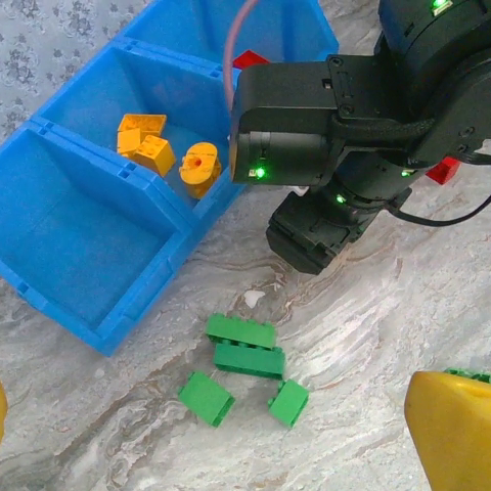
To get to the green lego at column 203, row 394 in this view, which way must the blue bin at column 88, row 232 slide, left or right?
Right
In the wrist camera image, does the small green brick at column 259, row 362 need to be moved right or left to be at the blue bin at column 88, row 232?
Left
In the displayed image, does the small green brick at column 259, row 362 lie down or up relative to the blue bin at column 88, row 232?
Down
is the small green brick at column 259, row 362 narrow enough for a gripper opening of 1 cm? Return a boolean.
False
